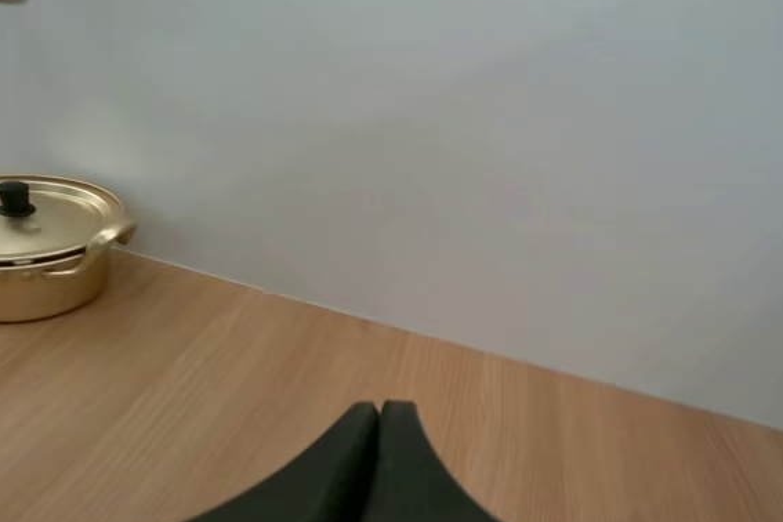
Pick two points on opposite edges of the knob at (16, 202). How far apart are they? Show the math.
Real size ≈ 3.1 cm
Endpoints: (16, 181), (16, 217)
Size in the image = 217 − 181 = 36 px
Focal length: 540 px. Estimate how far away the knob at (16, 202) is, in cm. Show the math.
Distance from the camera = focal length × real size / size in the image = 540 × 3.1 / 36 = 46.5 cm
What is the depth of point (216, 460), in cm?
38.8
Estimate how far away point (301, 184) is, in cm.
51.5
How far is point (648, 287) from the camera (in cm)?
51.0
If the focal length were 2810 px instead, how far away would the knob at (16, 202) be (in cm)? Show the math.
Distance from the camera = focal length × real size / size in the image = 2810 × 3.1 / 36 = 242.0 cm
